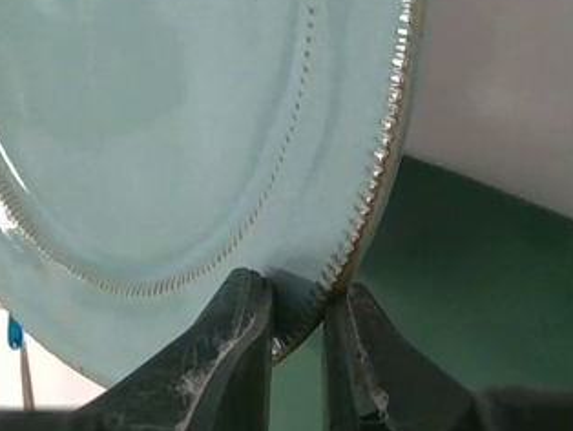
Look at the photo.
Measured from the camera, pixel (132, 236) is 19.7 centimeters away.
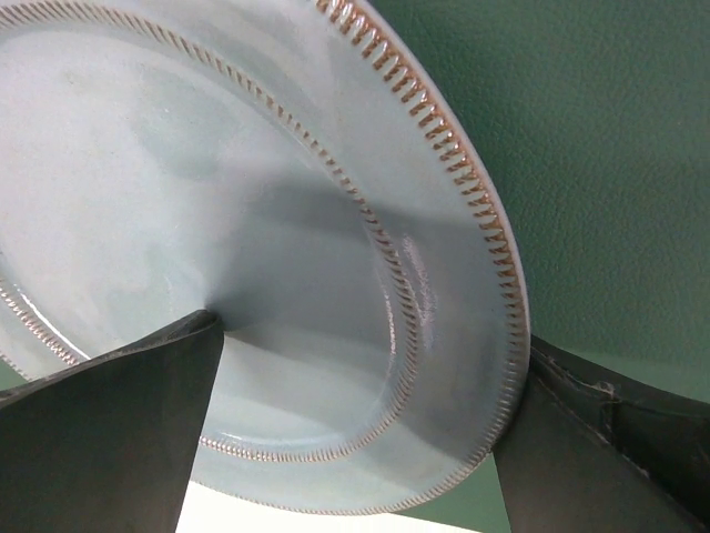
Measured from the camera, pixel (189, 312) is 14.6 centimeters away.
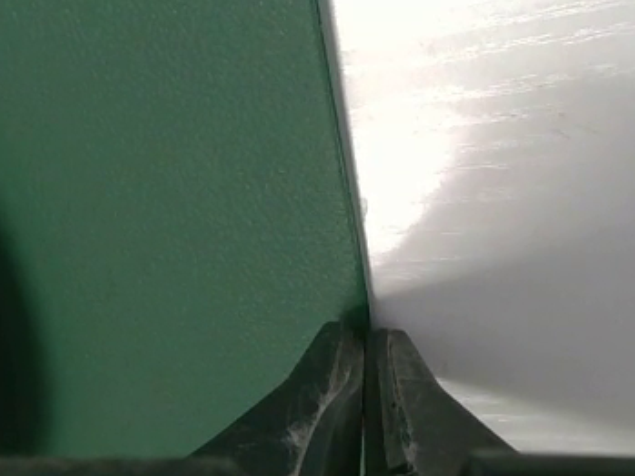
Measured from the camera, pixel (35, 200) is 17.5 centimeters away.
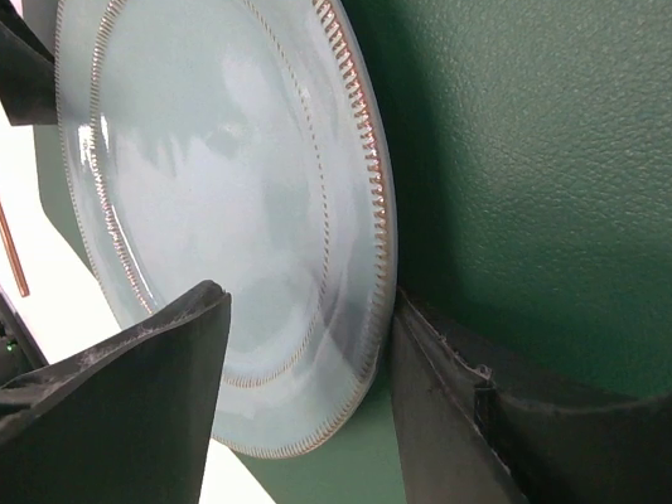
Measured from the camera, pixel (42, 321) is 48.3 centimeters away.
